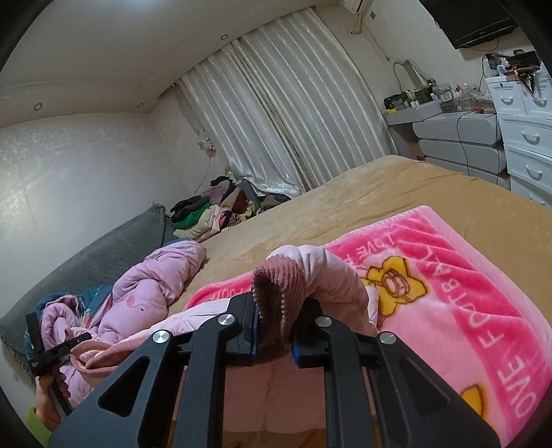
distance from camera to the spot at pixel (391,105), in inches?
The spot at pixel (391,105) appears at a camera distance of 83 inches.
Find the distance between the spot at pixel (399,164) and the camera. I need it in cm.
In this image, the depth of the spot at pixel (399,164) is roughly 112 centimeters.
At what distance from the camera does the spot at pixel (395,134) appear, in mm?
Seen from the camera, the spot at pixel (395,134) lies at a depth of 2280 millimeters.
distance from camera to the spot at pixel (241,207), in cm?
Seen from the camera, the spot at pixel (241,207) lies at a depth of 250 centimeters.
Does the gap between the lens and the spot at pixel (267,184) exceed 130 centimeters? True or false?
true
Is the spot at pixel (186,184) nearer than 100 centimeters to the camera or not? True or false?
false
